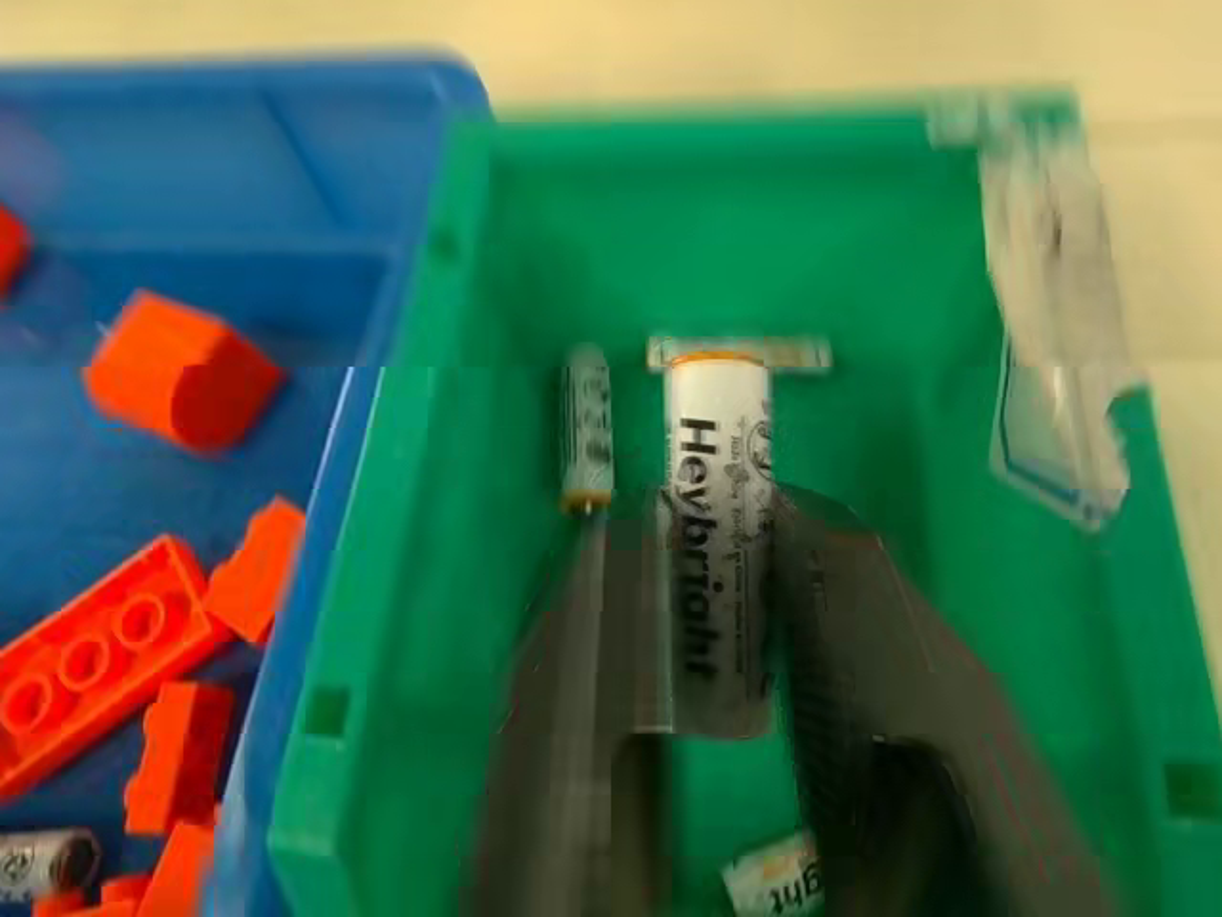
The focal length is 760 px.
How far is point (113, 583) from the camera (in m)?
0.193
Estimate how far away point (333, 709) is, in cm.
10.6
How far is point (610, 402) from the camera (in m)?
0.207
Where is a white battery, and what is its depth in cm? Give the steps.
Position in the image: (718, 392)
Endpoints: (720, 352), (720, 736)
Size in the image = 736 − 352 = 384 px
True size ≈ 4.6 cm
Depth = focal length × true size ÷ size in the image = 760 × 4.6 ÷ 384 = 9.1 cm
